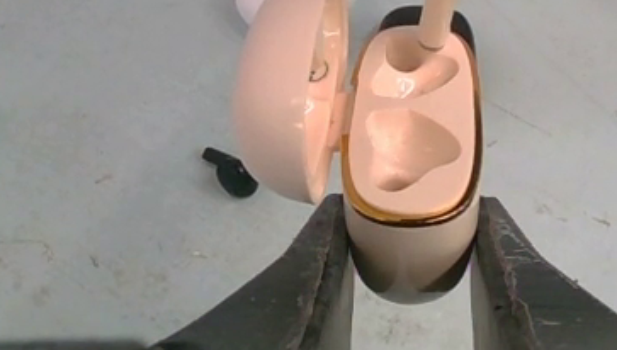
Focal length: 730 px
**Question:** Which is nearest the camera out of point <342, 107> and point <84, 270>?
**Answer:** point <342, 107>

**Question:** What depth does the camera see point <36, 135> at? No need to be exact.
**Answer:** 33 cm

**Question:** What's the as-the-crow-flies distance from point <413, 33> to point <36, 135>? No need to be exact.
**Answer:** 24 cm

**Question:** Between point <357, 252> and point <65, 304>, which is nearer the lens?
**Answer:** point <357, 252>

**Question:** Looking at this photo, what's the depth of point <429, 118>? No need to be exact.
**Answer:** 12 cm

